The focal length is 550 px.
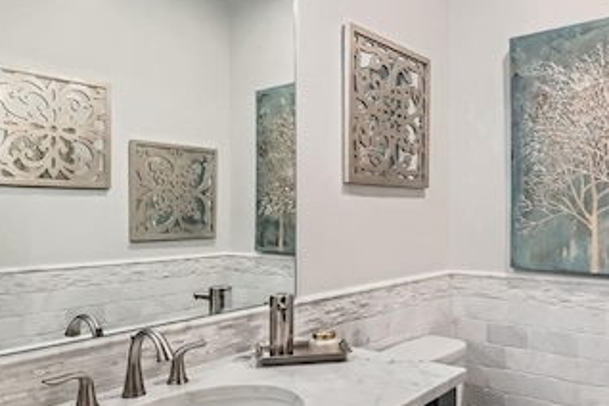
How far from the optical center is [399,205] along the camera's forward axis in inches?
85.8

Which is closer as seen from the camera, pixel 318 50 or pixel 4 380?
pixel 4 380

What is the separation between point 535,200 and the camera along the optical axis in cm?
215

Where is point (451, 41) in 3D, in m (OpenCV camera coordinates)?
(0.68, -0.74, 2.47)

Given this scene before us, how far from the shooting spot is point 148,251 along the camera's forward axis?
1455 mm

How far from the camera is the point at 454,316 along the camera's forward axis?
243 centimetres

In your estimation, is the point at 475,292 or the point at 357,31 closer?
the point at 357,31

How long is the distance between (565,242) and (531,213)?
18 centimetres

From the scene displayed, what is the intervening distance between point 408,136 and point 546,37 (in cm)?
69

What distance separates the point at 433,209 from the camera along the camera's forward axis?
2.37m

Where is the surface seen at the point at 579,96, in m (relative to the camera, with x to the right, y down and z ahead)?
(1.08, -0.42, 2.03)

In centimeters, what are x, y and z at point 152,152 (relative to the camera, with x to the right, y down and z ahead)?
(-38, -13, 146)

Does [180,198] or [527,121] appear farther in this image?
[527,121]

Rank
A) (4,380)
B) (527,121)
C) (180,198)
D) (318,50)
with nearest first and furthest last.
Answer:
1. (4,380)
2. (180,198)
3. (318,50)
4. (527,121)

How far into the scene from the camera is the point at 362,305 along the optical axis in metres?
1.98

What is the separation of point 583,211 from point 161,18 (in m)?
1.63

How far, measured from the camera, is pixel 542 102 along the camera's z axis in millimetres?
2130

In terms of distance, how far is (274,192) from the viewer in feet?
5.61

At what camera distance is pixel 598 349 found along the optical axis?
2.01 m

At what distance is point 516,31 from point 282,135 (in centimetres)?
121

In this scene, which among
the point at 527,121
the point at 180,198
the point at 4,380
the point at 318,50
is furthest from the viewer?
the point at 527,121

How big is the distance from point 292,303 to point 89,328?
519 millimetres

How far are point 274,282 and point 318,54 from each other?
0.77 metres
